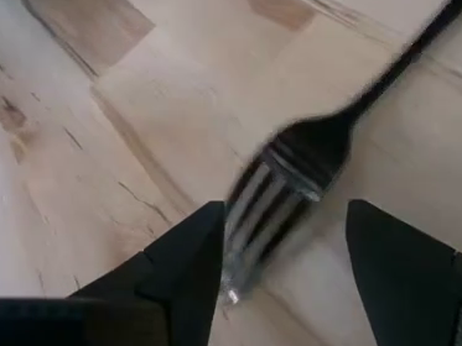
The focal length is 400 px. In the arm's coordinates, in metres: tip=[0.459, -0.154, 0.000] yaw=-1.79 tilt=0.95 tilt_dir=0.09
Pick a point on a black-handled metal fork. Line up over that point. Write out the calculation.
Black-handled metal fork: pixel (320, 143)
Spot straight below the gripper: (292, 220)
Error right in the image ≈ 0.011 m
Error up in the image ≈ 0.020 m
Image right, in the arm's axes = (cos(yaw), sin(yaw)) = (cos(-1.79), sin(-1.79)) = (-0.217, -0.976)
Image up, in the arm's axes = (-sin(yaw), cos(yaw)) = (0.976, -0.217)
Move = error right · image right + error up · image up = 0.011 · (-0.217, -0.976) + 0.020 · (0.976, -0.217) = (0.017, -0.015) m
New position = tip + move = (0.459, -0.154) + (0.017, -0.015) = (0.476, -0.169) m
Length of the move = √(0.017² + (-0.015)²) = 0.023 m
Lined up to begin with (within 0.02 m)? 0.023 ≥ 0.02, so no
